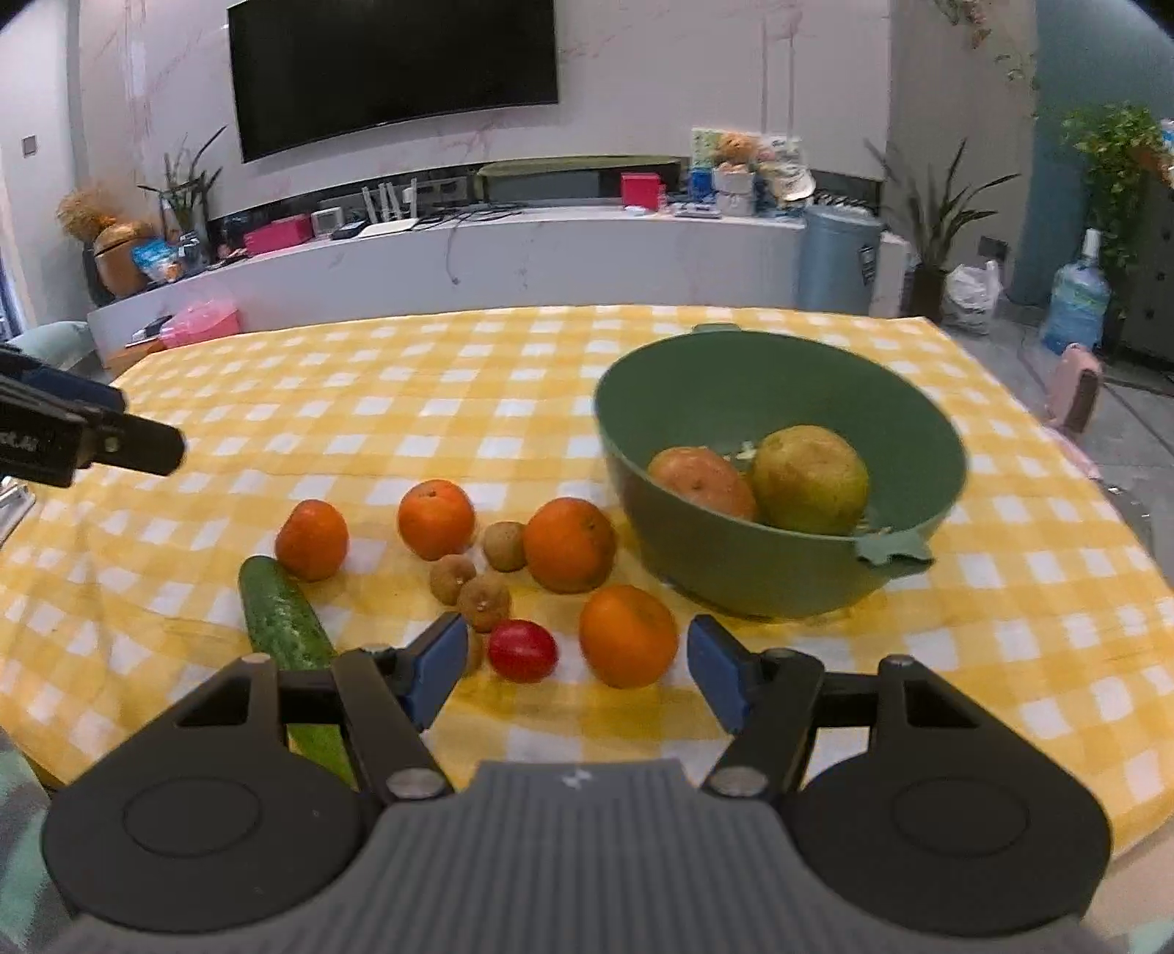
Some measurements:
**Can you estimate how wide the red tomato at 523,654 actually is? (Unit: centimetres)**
About 3.1 centimetres.

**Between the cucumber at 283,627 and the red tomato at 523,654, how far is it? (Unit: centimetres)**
Best guess: 11.0 centimetres.

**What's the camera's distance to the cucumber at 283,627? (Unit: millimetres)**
Depth: 217 millimetres.

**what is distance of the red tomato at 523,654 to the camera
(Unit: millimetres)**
It's roughly 229 millimetres from the lens.

